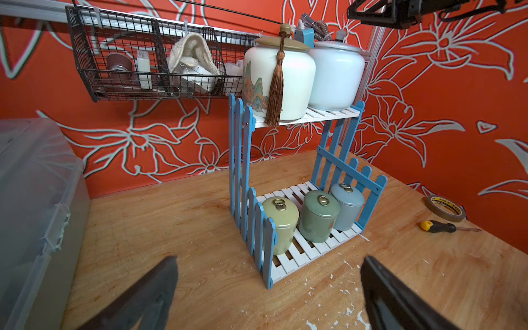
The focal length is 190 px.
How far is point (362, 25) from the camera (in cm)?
74.7
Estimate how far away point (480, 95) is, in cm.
57.4
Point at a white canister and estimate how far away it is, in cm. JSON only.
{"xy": [340, 62], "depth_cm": 33.5}
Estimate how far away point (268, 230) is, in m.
0.288
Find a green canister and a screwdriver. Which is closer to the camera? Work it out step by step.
Green canister: at (319, 212), depth ≈ 39.4 cm
Screwdriver: at (431, 226), depth ≈ 51.4 cm
Comparison: 39.4 < 51.4
Closer: green canister
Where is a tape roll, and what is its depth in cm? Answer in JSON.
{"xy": [455, 218], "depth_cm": 56.8}
